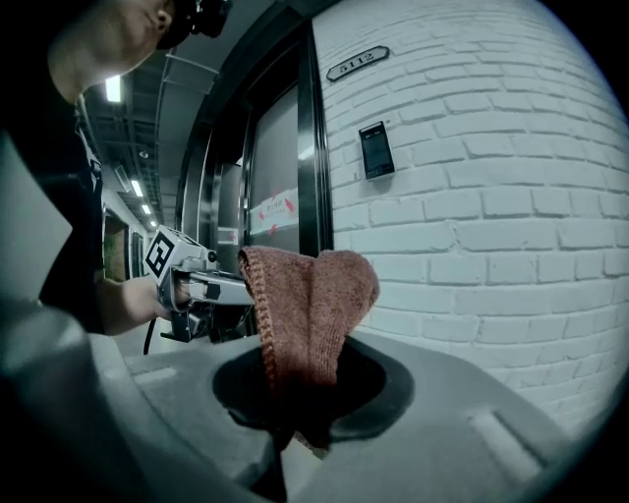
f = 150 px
Query: What's the distance to point x=383, y=150 from the camera position (millimetres)? No need to be exact.
Result: 288 mm
Query: At what distance from the camera does the reddish-brown cloth at pixel x=306, y=313 appear (millimetres)? No need to be exact.
Result: 74 mm
Query: How far off is point x=398, y=151 from whoever took this picture (millimetres)? No need to be exact.
Result: 291 mm
Query: what depth is point x=192, y=147 at
(Unit: millimetres) No need to be exact.
Result: 1723 mm
Query: Checking: how far is the reddish-brown cloth at pixel x=306, y=313 from point x=266, y=213 (millimetres)? No need to be exact.
Result: 1016 mm
Query: How far would I have to move to get from point x=218, y=214 to point x=178, y=221 in a straight line (millimetres)? No need to be exact.
Result: 743 mm
